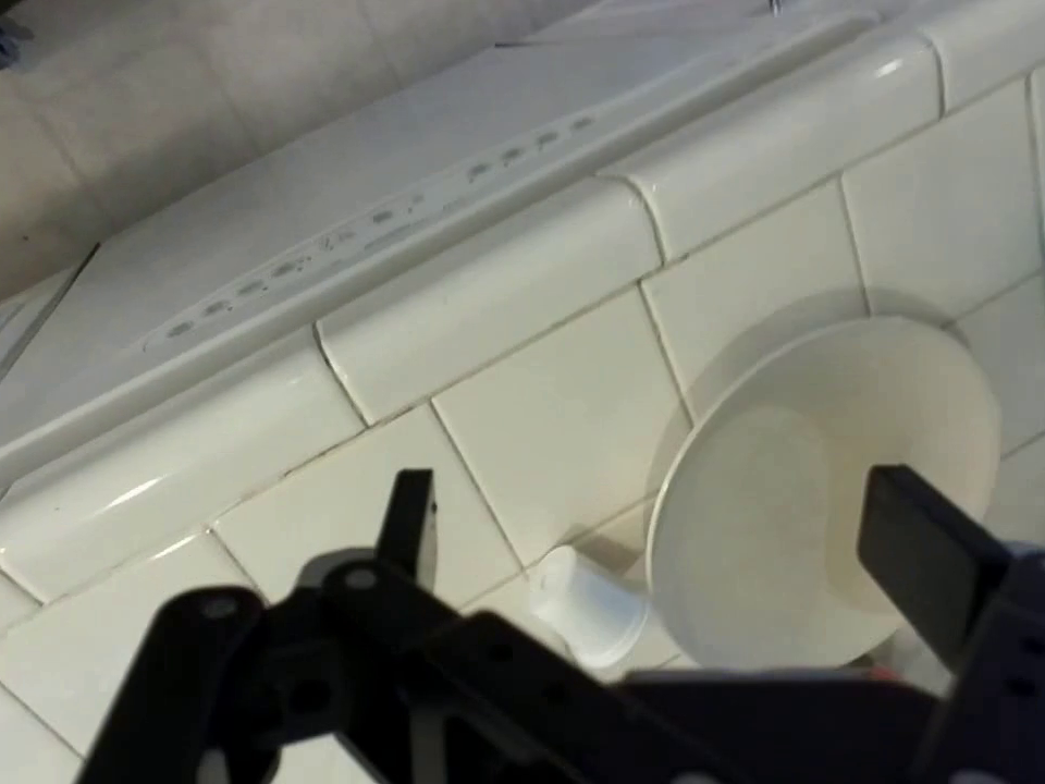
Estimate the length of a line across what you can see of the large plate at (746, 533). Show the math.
Physical size ≈ 21.4 cm
Opposite edges: (695, 661), (946, 333)
Apparent size = √((946 - 695)² + (661 - 333)²) = 413 px
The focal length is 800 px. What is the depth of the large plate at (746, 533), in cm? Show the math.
Distance = focal length · physical size / apparent size = 800 · 21.4 / 413 = 41.5 cm
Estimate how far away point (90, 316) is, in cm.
62.4
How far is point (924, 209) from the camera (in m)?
0.394
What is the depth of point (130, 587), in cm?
34.5
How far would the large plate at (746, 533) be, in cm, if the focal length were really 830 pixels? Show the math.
Distance = focal length · physical size / apparent size = 830 · 21.4 / 413 = 43.0 cm
